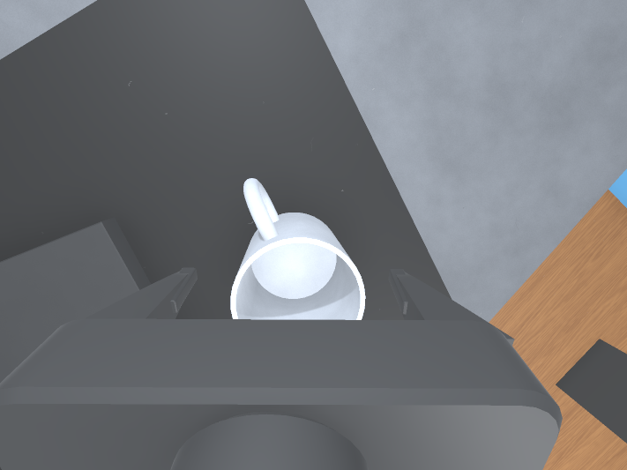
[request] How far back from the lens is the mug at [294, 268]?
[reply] roughly 28.0 cm
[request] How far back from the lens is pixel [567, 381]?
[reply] roughly 144.6 cm
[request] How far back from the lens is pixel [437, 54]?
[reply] roughly 25.9 cm
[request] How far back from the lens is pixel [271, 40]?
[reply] roughly 24.4 cm
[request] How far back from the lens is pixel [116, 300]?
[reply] roughly 25.5 cm
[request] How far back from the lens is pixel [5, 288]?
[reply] roughly 24.6 cm
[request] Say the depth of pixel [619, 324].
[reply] roughly 144.2 cm
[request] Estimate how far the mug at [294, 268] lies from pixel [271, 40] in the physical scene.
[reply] roughly 17.8 cm
